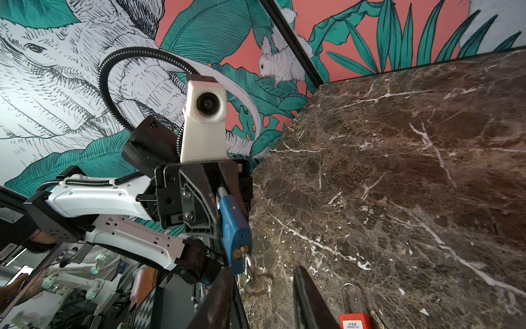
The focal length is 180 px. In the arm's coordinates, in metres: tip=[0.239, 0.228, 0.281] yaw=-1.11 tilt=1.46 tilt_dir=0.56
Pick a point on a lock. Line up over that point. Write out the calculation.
Lock: at (349, 318)
Spot straight below the gripper: below the picture
Gap right in the picture ≈ -0.042 m
Gap up in the picture ≈ 0.053 m
Picture right, in the arm's axes = (cos(yaw), sin(yaw)) = (cos(-1.11), sin(-1.11)) = (0.445, -0.896)
Picture up, in the arm's axes = (-sin(yaw), cos(yaw)) = (0.896, 0.445)
Move = gap right * picture right + gap up * picture up = -0.042 * (0.445, -0.896) + 0.053 * (0.896, 0.445) = (0.029, 0.061) m
New position = tip + move = (0.239, 0.228) + (0.029, 0.061) = (0.268, 0.289) m
Distance to move = sqrt(0.029^2 + 0.061^2) = 0.068 m
Lined up to begin with (within 0.02 m)? 0.068 >= 0.02, so no
